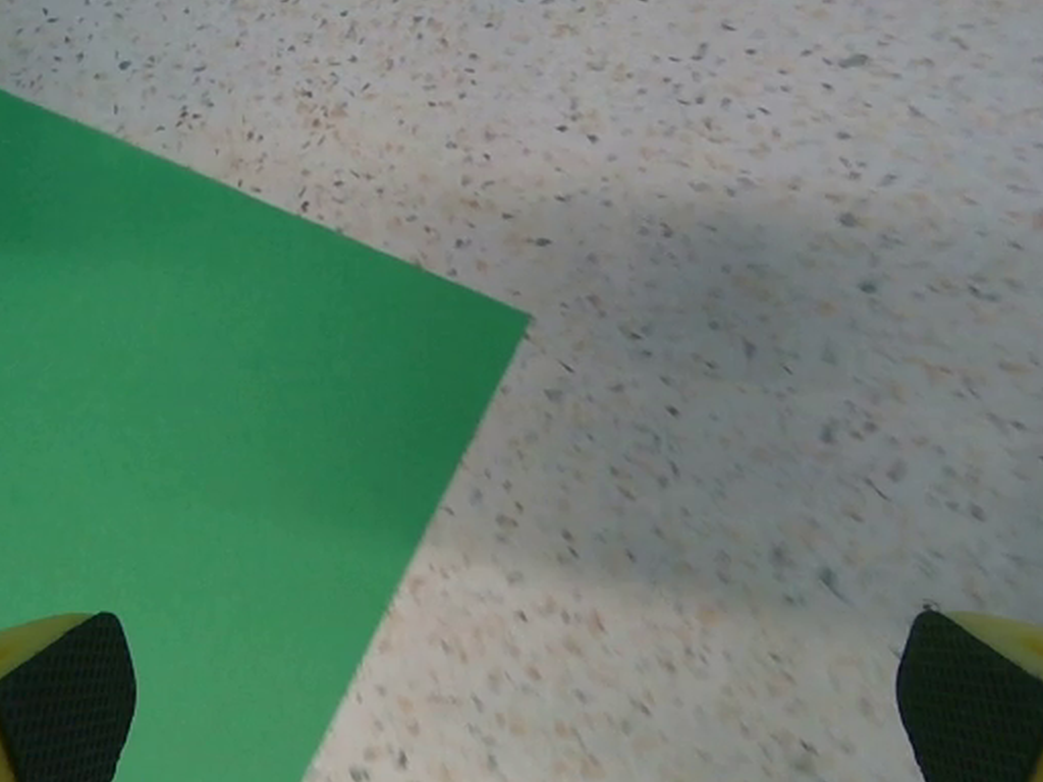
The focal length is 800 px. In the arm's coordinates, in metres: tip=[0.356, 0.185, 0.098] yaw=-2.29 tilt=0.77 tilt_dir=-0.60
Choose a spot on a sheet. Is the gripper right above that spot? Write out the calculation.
Sheet: at (111, 473)
Going straight down, the gripper lands at: (560, 632)
Error right in the image ≈ -0.112 m
Error up in the image ≈ 0.038 m
Image right, in the arm's axes = (cos(yaw), sin(yaw)) = (cos(-2.29), sin(-2.29)) = (-0.659, -0.752)
Image up, in the arm's axes = (-sin(yaw), cos(yaw)) = (0.752, -0.659)
Move = error right × image right + error up × image up = -0.112 × (-0.659, -0.752) + 0.038 × (0.752, -0.659) = (0.102, 0.059) m
New position = tip + move = (0.356, 0.185) + (0.102, 0.059) = (0.458, 0.244) m
Distance to move = √(0.102² + 0.059²) = 0.118 m
Lined up (within 0.02 m)? 0.118 ≥ 0.02, so no
